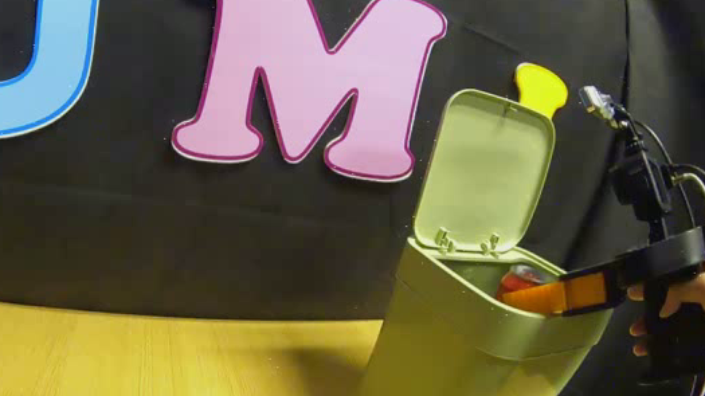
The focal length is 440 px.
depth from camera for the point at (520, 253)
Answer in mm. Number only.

558

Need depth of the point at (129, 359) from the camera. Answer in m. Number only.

0.500

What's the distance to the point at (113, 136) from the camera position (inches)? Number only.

17.5

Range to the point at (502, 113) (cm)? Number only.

49.7

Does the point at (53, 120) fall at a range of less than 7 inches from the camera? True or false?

false

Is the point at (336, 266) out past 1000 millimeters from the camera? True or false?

false

